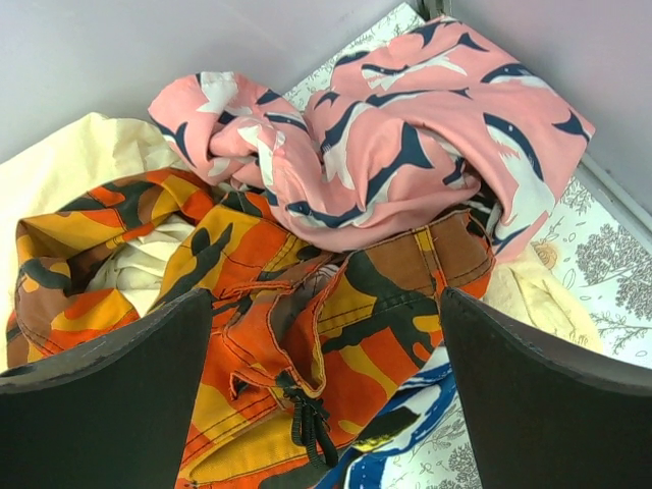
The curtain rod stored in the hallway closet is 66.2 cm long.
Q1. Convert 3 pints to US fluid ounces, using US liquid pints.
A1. 48 US fluid ounces

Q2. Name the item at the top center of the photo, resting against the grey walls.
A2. It is a pink piece of fabric printed with sharks.

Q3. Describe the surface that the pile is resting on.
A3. A white surface with a grey floral pattern

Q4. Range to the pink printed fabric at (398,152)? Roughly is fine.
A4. 28 cm

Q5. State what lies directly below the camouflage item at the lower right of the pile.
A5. A blue and white piece of fabric is under the camouflage item.

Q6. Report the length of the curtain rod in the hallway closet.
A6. 66.2 cm

